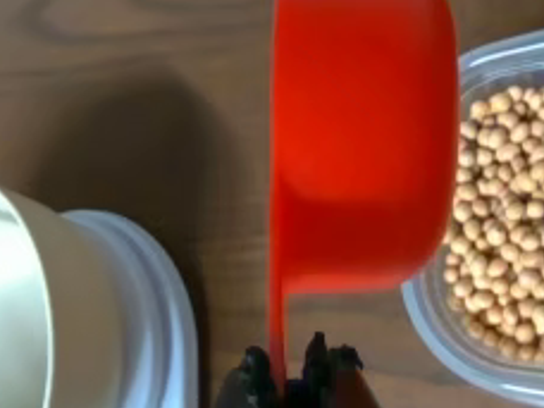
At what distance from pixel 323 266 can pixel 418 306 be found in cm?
17.1

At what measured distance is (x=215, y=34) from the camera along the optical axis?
41.5 cm

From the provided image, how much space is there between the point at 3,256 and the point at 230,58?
15.9 cm

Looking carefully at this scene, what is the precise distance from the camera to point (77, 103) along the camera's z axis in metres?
0.47

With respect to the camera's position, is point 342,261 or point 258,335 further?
point 258,335

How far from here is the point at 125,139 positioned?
1.445ft

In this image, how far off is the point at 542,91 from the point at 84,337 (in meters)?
0.20

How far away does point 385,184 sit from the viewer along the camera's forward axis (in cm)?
9.4

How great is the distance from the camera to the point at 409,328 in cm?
33.7

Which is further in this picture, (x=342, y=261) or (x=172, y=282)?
(x=172, y=282)

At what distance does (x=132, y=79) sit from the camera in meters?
0.44

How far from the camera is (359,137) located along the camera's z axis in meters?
0.09

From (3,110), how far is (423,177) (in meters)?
0.46

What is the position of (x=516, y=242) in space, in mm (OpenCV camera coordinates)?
(81, 12, 257)

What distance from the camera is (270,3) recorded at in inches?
15.62

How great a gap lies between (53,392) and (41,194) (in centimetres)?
19.4

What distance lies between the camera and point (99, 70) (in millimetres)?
460

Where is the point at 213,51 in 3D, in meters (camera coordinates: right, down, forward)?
(-0.032, -0.083, 0.414)

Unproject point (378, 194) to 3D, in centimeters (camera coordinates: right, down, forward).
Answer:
(1.3, -0.1, 9.4)

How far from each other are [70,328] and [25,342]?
0.10 meters
